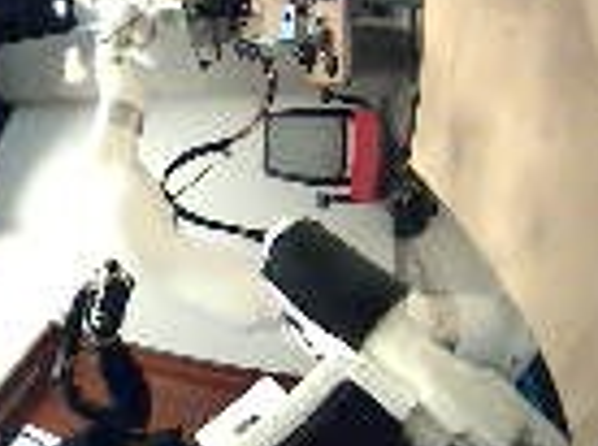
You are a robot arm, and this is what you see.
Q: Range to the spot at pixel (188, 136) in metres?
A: 2.45 meters
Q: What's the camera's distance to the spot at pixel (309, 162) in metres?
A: 2.09 meters
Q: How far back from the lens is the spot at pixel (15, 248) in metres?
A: 1.72 meters
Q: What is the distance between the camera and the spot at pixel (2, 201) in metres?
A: 1.90 meters
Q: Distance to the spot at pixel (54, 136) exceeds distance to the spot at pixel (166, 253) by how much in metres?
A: 1.82 meters
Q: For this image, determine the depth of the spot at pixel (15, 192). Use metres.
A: 1.96 meters
